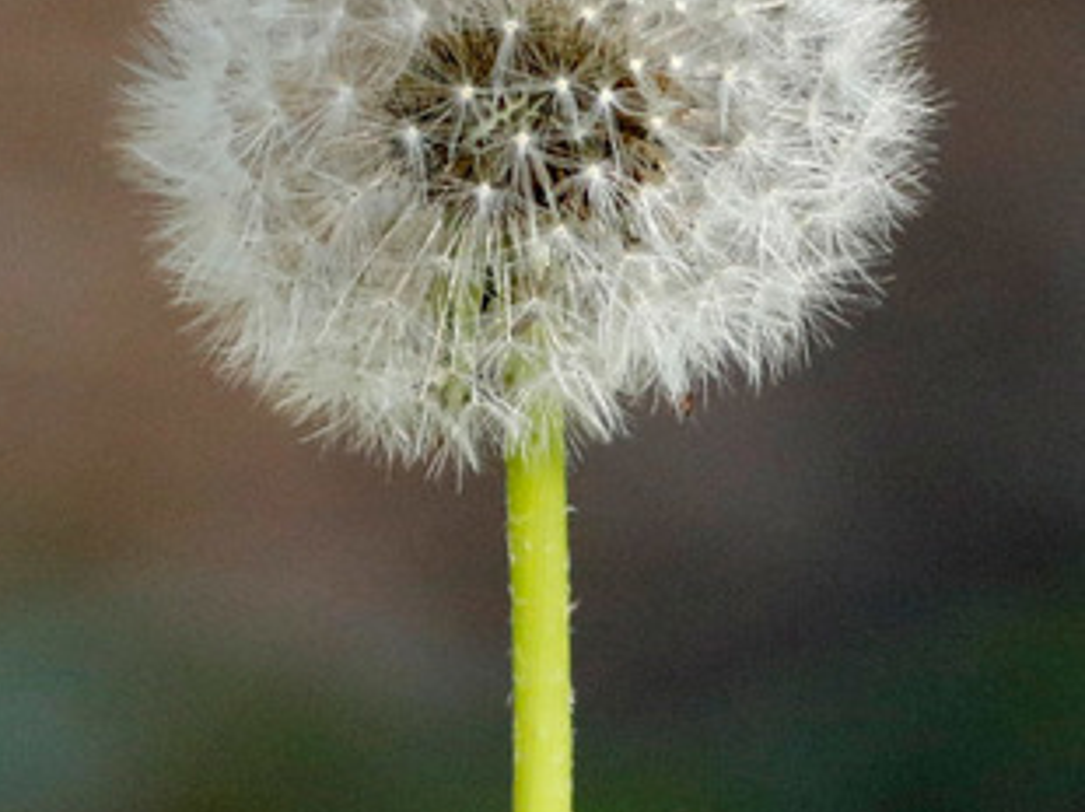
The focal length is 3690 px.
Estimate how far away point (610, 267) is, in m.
0.20
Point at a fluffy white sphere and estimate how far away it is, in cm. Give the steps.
Pixel: (523, 103)
Opposite edges: (152, 187), (908, 19)
Size in the image = √((908 - 152)² + (187 - 19)²) = 774 px
Physical size ≈ 4.4 cm
Distance = focal length · physical size / size in the image = 3690 · 4.4 / 774 = 21.0 cm
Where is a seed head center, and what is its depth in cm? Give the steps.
Pixel: (526, 117)
Opposite edges: (386, 106), (652, 127)
Size in the image = √((652 - 386)² + (127 - 106)²) = 267 px
Physical size ≈ 1.5 cm
Distance = focal length · physical size / size in the image = 3690 · 1.5 / 267 = 20.7 cm
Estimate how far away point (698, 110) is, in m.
0.21
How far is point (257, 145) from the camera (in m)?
0.21
